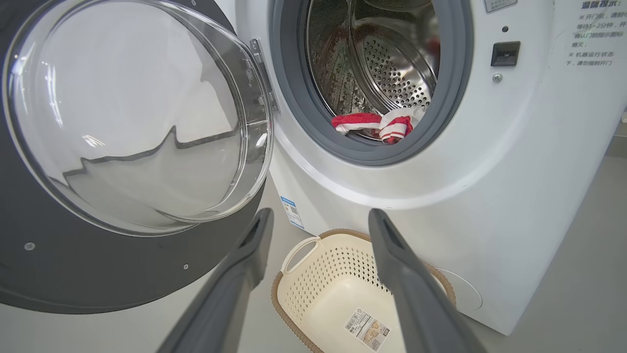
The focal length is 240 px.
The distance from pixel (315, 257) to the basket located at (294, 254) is 2.4in.
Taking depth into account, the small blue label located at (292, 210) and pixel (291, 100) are 12.9in apart.
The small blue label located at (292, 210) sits 27.8in from the camera.
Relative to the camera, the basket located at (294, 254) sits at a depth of 19.6in.
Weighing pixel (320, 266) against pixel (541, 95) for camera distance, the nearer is pixel (541, 95).
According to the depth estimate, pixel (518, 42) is 8.2in from the camera.
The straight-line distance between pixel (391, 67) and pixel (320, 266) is 22.2in.
